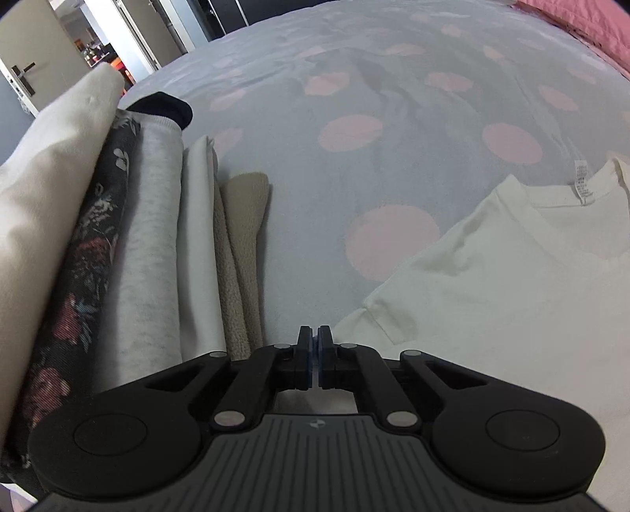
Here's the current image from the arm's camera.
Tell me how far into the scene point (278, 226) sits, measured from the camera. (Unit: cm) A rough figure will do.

About 25 cm

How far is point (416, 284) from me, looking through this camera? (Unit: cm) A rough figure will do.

About 19 cm

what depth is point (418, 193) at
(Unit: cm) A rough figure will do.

About 23 cm

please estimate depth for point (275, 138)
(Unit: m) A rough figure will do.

About 0.33 m

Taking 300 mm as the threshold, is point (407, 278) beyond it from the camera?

No

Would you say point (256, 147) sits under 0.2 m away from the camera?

No

